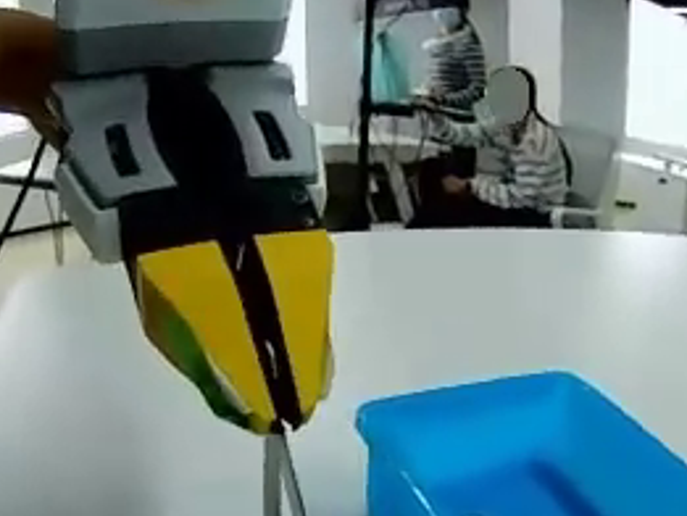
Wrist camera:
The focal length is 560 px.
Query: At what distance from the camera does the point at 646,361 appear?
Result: 0.400 m.
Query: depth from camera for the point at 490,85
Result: 2.056 m.
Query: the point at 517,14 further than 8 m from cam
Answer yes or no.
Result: No.
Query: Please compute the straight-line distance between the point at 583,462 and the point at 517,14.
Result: 4.591 m.
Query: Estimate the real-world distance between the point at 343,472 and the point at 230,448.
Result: 0.063 m.
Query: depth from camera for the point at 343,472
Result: 0.262 m.
